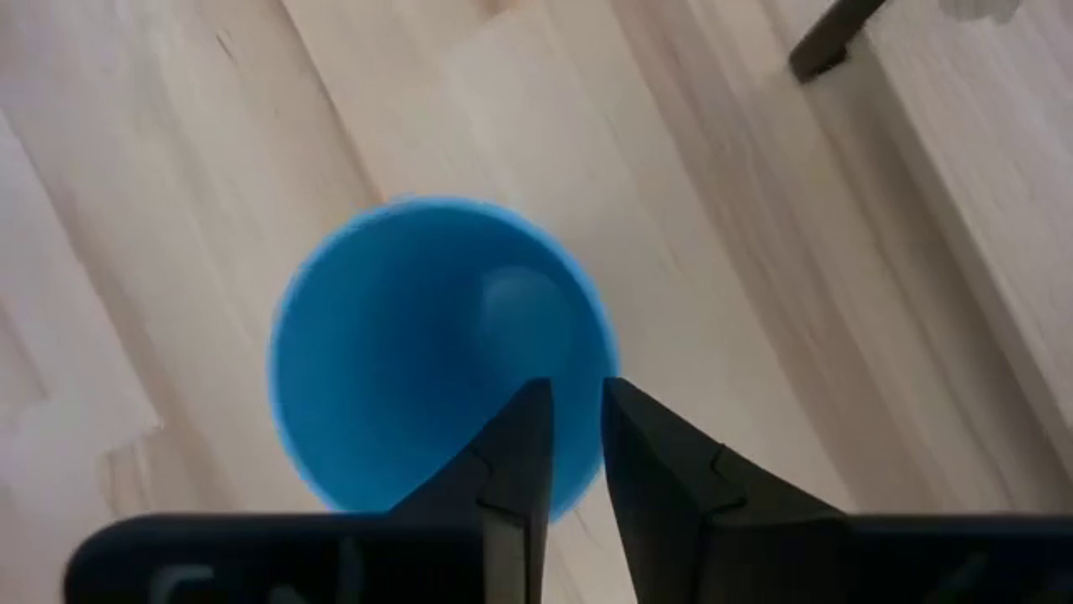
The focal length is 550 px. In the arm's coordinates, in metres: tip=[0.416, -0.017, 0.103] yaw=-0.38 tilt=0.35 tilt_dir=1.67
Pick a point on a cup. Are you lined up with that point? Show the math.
Cup: at (419, 336)
Where the gripper would land: (604, 340)
Gap right in the picture: about -0.062 m
Gap up in the picture: about 0.004 m
Picture right, in the arm's axes = (cos(yaw), sin(yaw)) = (cos(-0.38), sin(-0.38)) = (0.929, -0.371)
Picture up, in the arm's axes = (-sin(yaw), cos(yaw)) = (0.371, 0.929)
Move = gap right * picture right + gap up * picture up = -0.062 * (0.929, -0.371) + 0.004 * (0.371, 0.929) = (-0.056, 0.027) m
New position = tip + move = (0.416, -0.017) + (-0.056, 0.027) = (0.360, 0.010) m
Distance to move = sqrt((-0.056)^2 + 0.027^2) = 0.062 m
Lined up (within 0.02 m)? 0.062 >= 0.02, so no
